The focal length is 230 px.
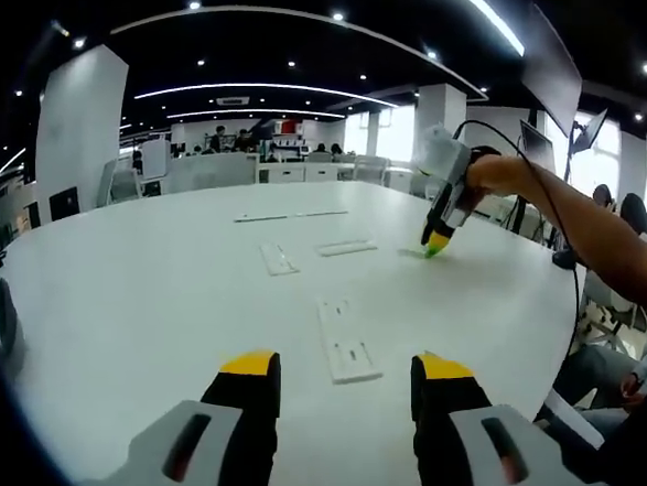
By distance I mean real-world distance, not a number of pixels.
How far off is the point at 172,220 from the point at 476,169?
0.68 meters

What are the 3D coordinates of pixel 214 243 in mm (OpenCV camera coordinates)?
(-204, 0, 402)

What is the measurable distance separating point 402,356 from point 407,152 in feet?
18.92

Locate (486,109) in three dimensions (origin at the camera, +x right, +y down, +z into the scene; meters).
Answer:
(3.674, -3.117, 3.724)

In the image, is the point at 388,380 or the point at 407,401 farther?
the point at 388,380

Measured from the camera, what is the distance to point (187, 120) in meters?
5.63

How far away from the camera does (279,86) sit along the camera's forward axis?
14.733 feet

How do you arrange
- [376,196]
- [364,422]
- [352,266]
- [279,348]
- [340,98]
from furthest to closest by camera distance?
[340,98] → [376,196] → [352,266] → [279,348] → [364,422]

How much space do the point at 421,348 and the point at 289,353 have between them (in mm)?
120

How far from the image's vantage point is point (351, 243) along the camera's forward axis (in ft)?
1.39

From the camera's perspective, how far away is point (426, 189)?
10.793ft

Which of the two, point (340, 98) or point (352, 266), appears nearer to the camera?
point (352, 266)

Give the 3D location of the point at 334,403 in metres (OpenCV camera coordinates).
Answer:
(0.006, 0.115, 0.138)

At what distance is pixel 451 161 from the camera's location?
276mm

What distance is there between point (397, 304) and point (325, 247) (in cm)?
18.3

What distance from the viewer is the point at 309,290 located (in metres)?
0.28

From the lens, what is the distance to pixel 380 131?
5907 millimetres

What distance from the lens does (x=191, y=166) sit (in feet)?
3.79

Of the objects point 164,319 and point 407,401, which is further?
point 164,319

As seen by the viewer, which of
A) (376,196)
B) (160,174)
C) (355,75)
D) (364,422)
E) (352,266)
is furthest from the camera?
(355,75)

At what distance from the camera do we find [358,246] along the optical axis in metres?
0.41

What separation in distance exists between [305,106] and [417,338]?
7274 millimetres

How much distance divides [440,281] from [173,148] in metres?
7.62
